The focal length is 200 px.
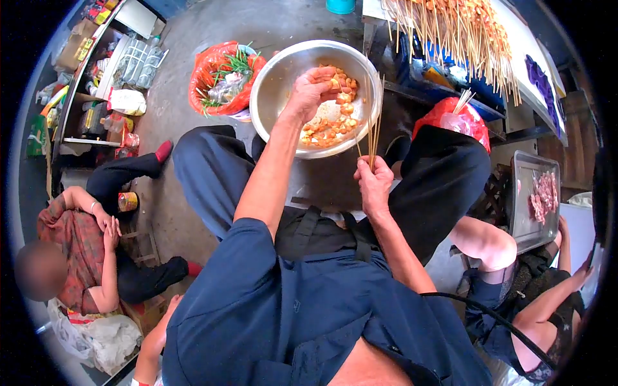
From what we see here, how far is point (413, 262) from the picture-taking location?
0.33m

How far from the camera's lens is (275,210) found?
13.67 inches

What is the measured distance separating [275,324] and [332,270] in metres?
0.15

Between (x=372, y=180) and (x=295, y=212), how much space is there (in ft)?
0.59

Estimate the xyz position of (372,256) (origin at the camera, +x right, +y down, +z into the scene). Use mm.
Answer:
(118, 107, 336)

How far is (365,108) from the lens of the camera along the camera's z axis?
17.69 inches

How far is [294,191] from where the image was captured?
30.82 inches

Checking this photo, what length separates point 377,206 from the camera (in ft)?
1.17

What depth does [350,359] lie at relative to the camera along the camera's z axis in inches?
5.35

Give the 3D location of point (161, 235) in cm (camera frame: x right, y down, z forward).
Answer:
(-80.7, 20.7, 85.8)

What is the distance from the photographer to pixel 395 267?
1.114 feet

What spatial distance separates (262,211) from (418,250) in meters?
0.35

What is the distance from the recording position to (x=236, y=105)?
50.8 cm

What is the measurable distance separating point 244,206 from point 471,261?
0.54m

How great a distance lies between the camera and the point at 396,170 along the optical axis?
54.3cm

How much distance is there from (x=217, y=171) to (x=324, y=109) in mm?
347

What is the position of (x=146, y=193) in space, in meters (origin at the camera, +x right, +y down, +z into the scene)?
(-0.911, -0.023, 0.839)
